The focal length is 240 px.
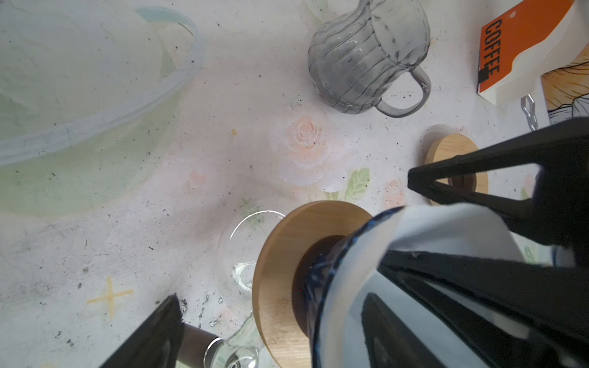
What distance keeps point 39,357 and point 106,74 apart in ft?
0.732

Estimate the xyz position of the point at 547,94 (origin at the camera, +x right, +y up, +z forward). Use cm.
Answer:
(56.5, 19.0, 58.5)

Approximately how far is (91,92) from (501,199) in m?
0.320

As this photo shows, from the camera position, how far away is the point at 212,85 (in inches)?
9.54

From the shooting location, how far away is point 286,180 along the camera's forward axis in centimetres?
27.4

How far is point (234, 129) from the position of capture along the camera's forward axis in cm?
25.0

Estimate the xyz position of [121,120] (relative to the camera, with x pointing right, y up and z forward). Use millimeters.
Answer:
(-159, 54, 205)

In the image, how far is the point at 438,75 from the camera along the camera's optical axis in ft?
1.309

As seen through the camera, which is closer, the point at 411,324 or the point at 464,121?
the point at 411,324

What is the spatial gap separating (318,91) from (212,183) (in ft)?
0.516

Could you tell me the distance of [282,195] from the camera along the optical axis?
0.271 metres

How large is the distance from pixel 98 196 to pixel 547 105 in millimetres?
856

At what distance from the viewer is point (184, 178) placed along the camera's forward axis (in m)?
0.227

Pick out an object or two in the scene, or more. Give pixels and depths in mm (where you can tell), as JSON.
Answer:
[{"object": "round wooden collar", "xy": [280, 263], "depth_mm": 136}, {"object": "orange-and-white box", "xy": [517, 41], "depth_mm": 392}, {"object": "dark blue glass dripper", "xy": [343, 252]}, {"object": "white paper coffee filter", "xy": [439, 233]}]

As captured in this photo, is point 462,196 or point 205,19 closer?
point 462,196

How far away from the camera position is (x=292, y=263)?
0.139 metres

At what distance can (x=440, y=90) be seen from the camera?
0.399 metres

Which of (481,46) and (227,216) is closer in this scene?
(227,216)
